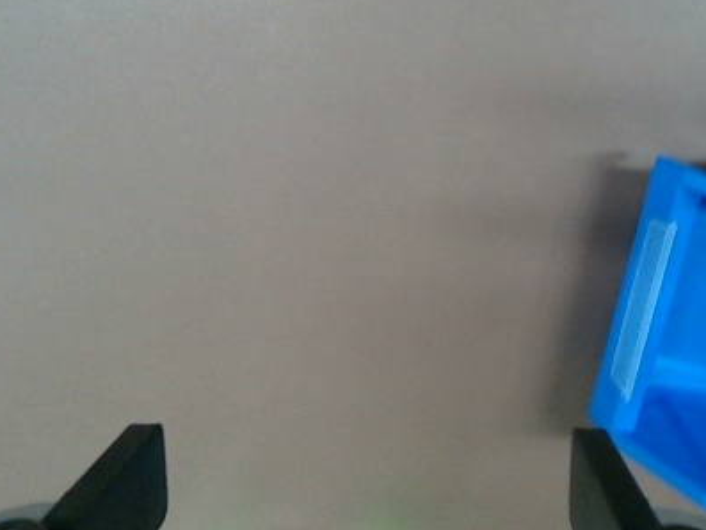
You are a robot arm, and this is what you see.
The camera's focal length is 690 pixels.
### Distance of the blue bin at (x=637, y=329) from the lens?
54.8 centimetres

### sideways move needed to align with the blue bin at (x=637, y=329)?
right: 18.9 centimetres

